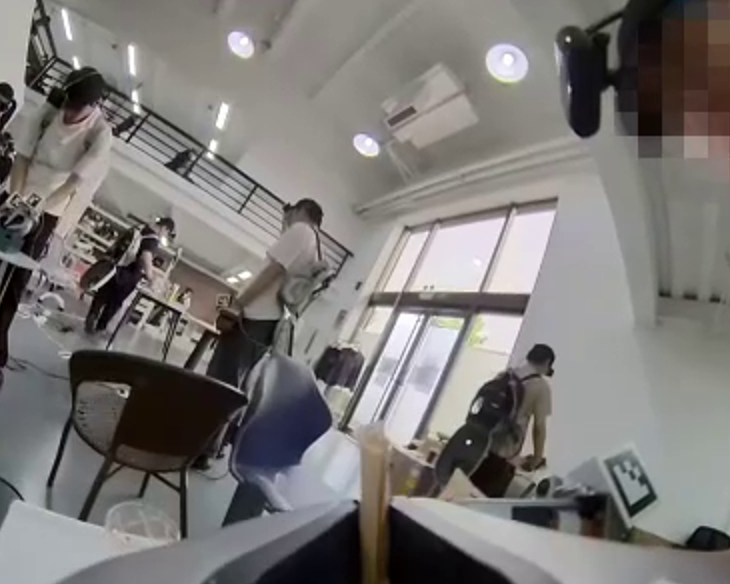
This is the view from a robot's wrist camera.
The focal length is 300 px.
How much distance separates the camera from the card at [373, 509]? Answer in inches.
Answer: Estimated at 3.0 inches.
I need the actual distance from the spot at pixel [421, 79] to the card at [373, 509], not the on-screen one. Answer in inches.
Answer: About 208.0 inches.
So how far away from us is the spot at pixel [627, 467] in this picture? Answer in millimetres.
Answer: I'd say 174 millimetres.
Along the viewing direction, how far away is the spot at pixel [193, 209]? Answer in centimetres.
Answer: Around 490.1 centimetres.
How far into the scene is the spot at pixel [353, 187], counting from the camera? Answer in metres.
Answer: Somewhere near 6.474 metres.
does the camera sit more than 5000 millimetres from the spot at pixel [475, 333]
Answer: no
